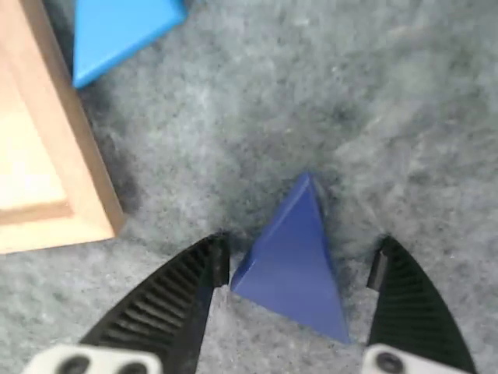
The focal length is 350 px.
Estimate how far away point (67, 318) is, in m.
0.139
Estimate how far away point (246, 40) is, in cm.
9.4
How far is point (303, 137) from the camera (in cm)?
10.5
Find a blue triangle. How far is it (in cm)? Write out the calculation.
Pixel: (284, 274)
Edges: (232, 279), (329, 257)
Apparent size = sqrt((329 - 232)^2 + (279 - 257)^2) = 99 px
Physical size: about 3.5 cm
Depth = focal length * physical size / apparent size = 350 * 3.5 / 99 = 12.4 cm
